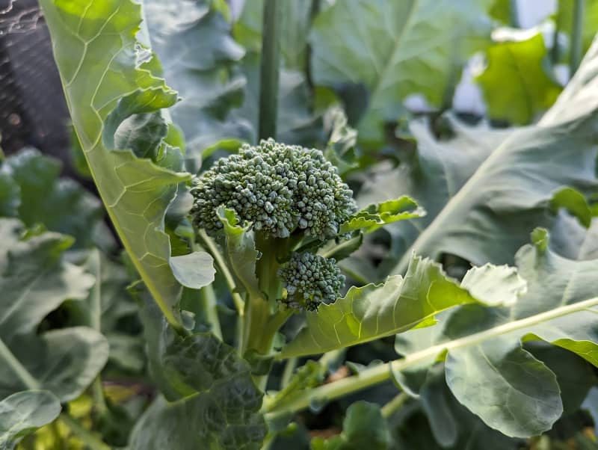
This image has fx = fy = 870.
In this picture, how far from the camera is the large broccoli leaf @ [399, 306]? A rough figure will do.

About 0.38 m.

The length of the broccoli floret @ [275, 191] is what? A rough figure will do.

About 0.07 m.

